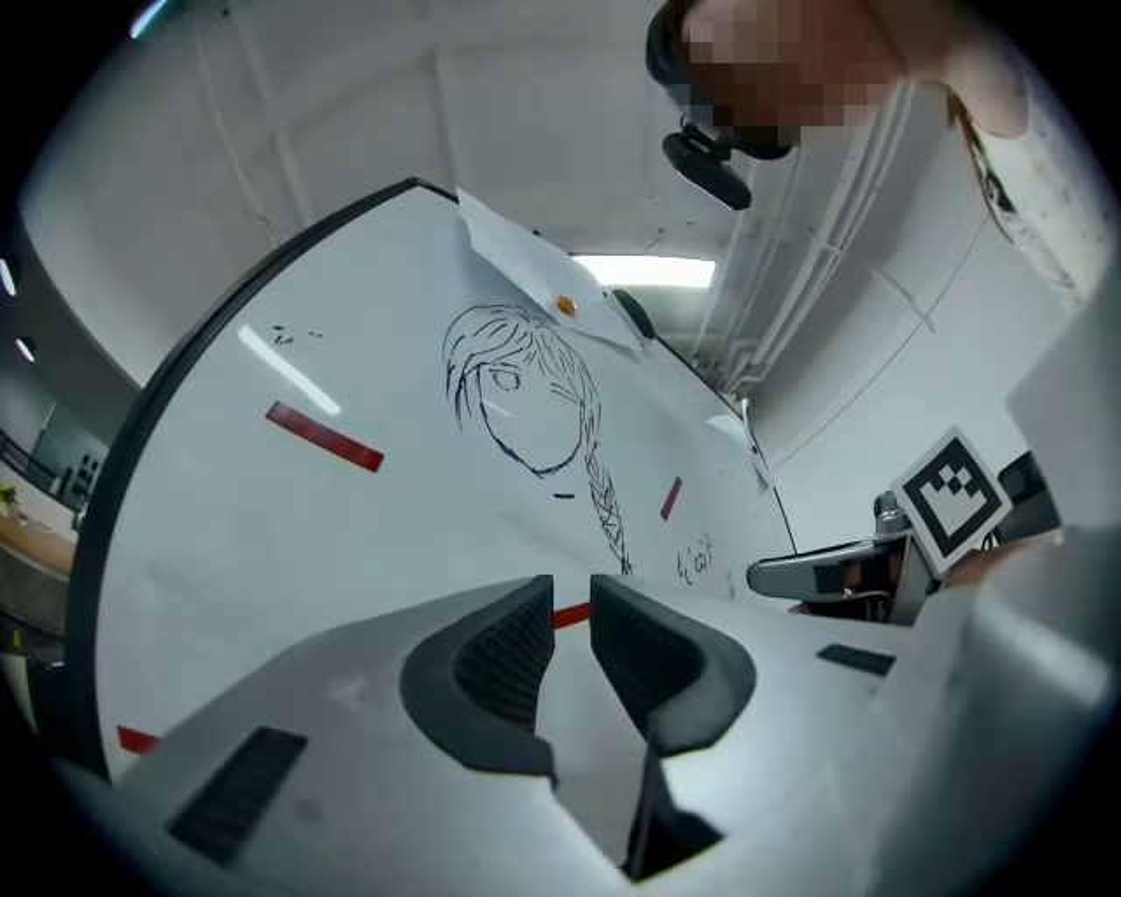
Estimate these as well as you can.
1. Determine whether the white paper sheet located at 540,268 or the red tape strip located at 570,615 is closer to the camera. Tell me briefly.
The red tape strip, it seems.
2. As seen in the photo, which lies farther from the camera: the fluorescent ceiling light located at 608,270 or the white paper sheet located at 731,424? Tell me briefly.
The fluorescent ceiling light, by depth.
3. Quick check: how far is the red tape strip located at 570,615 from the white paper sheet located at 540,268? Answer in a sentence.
I'd say 38.6 cm.
